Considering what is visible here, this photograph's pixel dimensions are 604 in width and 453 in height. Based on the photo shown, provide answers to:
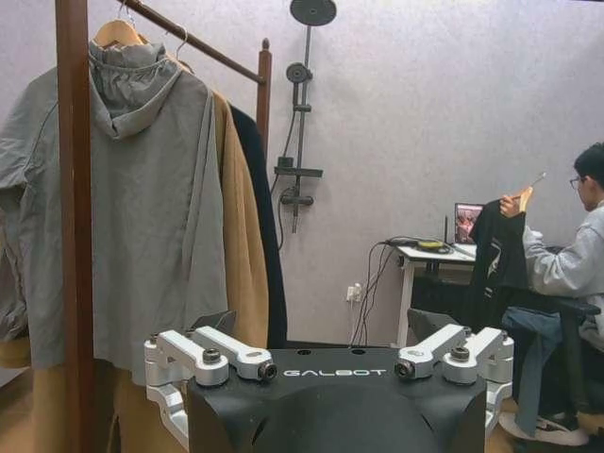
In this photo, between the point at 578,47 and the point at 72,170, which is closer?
the point at 72,170

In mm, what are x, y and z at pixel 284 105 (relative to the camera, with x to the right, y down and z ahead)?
(-113, -739, 2163)

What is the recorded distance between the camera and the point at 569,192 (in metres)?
2.177

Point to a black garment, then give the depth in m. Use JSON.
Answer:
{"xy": [497, 247], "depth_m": 1.397}

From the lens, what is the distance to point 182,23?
6.862 feet

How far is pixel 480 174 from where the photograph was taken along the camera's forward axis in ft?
7.228

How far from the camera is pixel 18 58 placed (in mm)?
2129

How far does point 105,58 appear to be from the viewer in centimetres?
72.1

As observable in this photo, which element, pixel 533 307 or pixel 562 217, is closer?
pixel 533 307

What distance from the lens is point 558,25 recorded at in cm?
209.7

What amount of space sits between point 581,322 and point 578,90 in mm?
1546

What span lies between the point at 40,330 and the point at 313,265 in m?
1.644

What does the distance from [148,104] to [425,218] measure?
6.117ft

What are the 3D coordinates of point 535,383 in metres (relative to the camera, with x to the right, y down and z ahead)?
(0.872, 0.571, 1.389)

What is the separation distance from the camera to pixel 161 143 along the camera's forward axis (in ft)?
2.356

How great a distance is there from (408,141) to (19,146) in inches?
75.01

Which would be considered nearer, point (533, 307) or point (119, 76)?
point (119, 76)

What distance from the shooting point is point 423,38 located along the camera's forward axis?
2.111m
